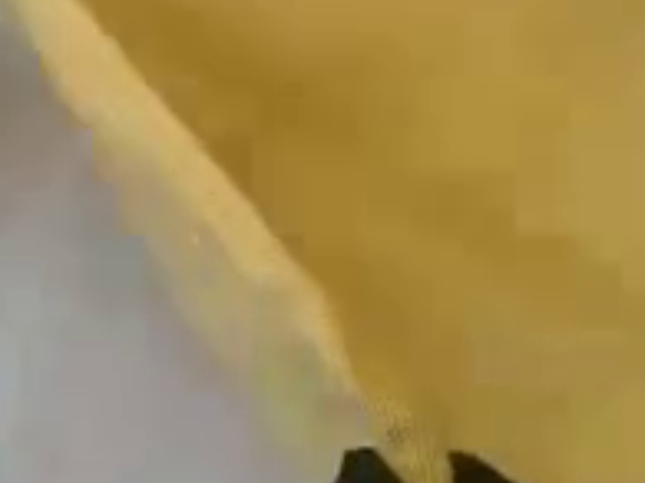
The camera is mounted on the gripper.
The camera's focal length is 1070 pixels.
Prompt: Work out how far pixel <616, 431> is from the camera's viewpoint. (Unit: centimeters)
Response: About 25.5 centimeters from the camera.

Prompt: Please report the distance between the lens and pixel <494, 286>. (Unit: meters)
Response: It's 0.225 meters away.

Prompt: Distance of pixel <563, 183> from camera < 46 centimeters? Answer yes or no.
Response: yes

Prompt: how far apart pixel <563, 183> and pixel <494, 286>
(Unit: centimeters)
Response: Around 2.6 centimeters.

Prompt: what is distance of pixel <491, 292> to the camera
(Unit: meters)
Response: The depth is 0.225 meters.

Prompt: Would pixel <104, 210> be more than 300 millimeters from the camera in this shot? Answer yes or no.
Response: no

